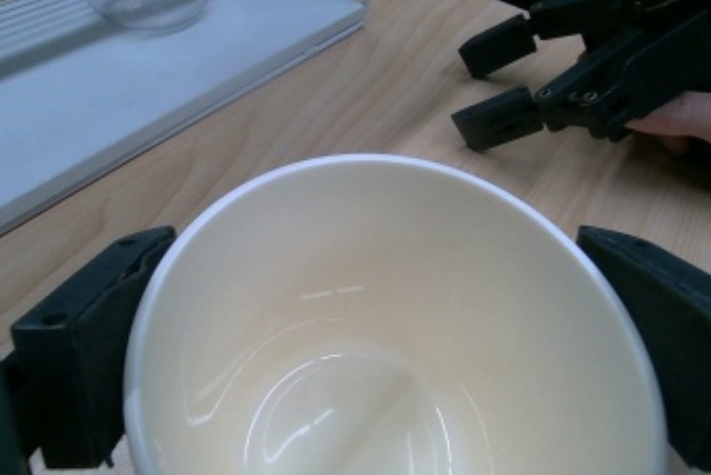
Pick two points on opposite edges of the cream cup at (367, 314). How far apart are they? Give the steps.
Actual span ≈ 8.2 cm
Edge pixels: (138, 314), (627, 314)
Span in the image = 627 − 138 = 489 px
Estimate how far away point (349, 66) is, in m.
0.290
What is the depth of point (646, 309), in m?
0.076
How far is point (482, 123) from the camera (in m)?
0.229
